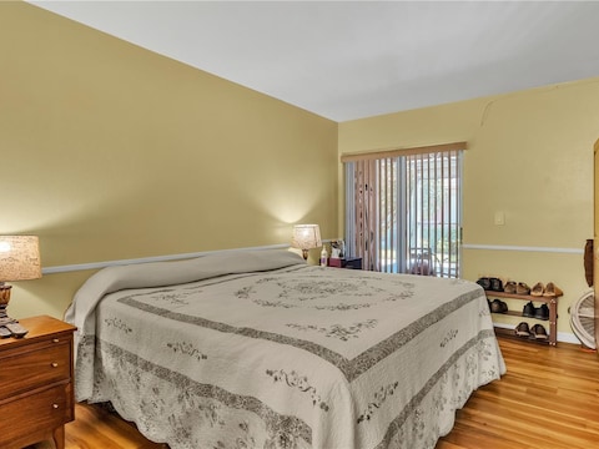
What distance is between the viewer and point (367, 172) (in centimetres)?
472

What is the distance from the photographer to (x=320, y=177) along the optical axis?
4664 millimetres

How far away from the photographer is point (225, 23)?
2450 millimetres

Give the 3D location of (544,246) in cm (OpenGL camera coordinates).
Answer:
(241, -21, -353)

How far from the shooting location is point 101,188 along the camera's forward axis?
106 inches

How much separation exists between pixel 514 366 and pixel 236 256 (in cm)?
243

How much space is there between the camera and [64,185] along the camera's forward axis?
2503 mm

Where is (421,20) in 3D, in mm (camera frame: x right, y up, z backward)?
(786, 1311, -2355)

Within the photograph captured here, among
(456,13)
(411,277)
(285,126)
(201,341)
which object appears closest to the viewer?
(201,341)

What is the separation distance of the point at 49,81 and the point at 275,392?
2.39 meters

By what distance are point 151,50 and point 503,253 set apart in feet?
12.3

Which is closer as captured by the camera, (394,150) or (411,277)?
(411,277)

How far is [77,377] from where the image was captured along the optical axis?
224 cm

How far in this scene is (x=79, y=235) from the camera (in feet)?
8.41

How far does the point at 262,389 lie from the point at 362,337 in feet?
1.40

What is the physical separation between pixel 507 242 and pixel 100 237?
3701 mm

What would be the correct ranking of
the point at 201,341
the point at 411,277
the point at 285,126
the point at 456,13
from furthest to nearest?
the point at 285,126, the point at 411,277, the point at 456,13, the point at 201,341

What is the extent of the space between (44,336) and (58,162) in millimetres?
1164

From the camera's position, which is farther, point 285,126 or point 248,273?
point 285,126

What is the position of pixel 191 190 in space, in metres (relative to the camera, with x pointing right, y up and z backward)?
(-0.92, 0.30, -3.26)

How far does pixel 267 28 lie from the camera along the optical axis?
2497mm

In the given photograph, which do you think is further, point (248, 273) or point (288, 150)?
point (288, 150)

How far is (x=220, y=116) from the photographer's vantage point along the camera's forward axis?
3466 mm
